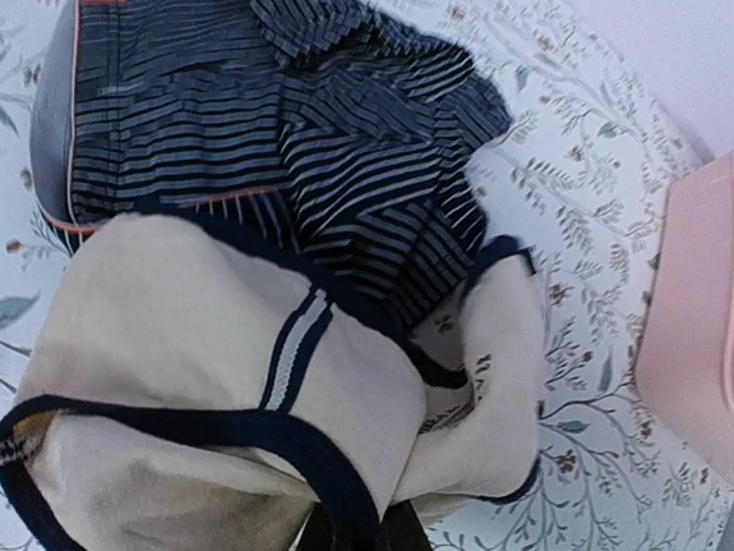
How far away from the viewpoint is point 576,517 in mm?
229

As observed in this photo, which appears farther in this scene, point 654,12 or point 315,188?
point 654,12

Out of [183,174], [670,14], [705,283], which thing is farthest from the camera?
[670,14]

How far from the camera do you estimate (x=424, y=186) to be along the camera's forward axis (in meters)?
0.21

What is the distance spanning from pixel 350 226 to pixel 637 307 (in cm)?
23.3

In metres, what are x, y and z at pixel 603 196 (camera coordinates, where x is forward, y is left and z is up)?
(0.290, -0.177, 0.058)

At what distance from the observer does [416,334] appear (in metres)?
0.21

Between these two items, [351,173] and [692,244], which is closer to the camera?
[351,173]

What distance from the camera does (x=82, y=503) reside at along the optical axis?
0.07 m

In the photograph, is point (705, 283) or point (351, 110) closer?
point (351, 110)

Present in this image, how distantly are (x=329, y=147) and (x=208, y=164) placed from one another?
0.06 m

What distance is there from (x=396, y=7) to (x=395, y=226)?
17.2 centimetres

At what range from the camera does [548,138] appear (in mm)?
281

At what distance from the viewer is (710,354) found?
0.20 metres

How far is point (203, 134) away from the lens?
0.19 meters

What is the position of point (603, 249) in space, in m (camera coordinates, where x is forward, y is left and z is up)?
(0.278, -0.168, 0.017)

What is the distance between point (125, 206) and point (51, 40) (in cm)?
12.5

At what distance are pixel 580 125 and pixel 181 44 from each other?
0.935ft

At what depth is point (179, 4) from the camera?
19.8 centimetres

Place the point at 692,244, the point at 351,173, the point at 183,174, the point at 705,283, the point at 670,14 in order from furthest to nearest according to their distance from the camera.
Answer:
1. the point at 670,14
2. the point at 692,244
3. the point at 705,283
4. the point at 351,173
5. the point at 183,174

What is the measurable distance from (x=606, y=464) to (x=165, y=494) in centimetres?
27.7

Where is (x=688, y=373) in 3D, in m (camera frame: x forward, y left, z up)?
(0.219, -0.203, -0.063)

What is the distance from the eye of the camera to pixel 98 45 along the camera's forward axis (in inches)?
6.95
